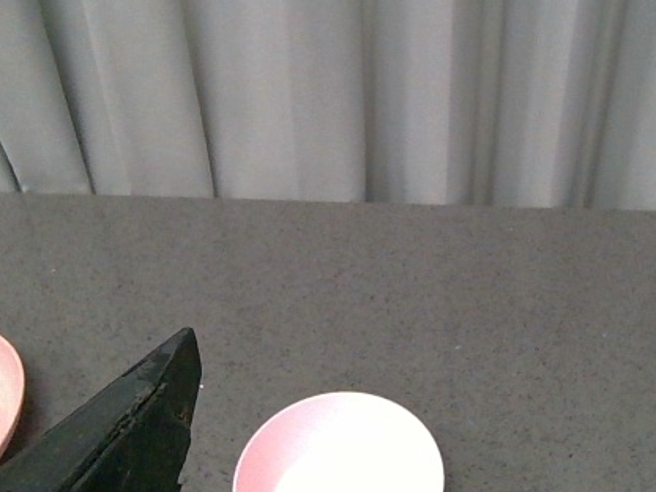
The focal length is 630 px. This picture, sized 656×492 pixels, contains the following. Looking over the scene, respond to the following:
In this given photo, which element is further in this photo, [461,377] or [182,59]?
[182,59]

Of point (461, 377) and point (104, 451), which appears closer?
point (104, 451)

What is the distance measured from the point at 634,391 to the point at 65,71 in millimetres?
628

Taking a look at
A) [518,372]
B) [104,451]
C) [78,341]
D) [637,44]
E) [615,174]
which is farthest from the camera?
[615,174]

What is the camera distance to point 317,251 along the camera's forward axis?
0.639 meters

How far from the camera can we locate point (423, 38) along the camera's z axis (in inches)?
24.01

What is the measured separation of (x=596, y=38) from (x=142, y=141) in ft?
1.614

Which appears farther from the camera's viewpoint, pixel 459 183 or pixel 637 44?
pixel 459 183

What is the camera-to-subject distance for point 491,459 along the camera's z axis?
427mm

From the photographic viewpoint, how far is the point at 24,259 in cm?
65.8

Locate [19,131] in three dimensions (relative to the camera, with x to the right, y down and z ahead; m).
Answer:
(-0.329, -0.124, 0.701)

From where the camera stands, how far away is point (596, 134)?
67.4 cm

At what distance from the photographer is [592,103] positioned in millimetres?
648

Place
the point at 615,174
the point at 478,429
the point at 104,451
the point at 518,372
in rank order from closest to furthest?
the point at 104,451 → the point at 478,429 → the point at 518,372 → the point at 615,174

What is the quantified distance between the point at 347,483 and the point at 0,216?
1.708 feet

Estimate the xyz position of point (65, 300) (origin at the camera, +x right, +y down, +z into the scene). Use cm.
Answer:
(-23.7, 4.8, 60.0)

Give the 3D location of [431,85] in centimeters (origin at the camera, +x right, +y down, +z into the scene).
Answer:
(10.7, -16.6, 63.4)

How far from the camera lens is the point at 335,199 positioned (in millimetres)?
721

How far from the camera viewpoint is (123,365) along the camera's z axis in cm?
52.6

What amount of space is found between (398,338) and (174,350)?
1.462 feet

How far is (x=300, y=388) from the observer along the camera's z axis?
49.3cm

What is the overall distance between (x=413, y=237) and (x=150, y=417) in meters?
0.578

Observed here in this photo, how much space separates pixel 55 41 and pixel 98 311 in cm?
29.0
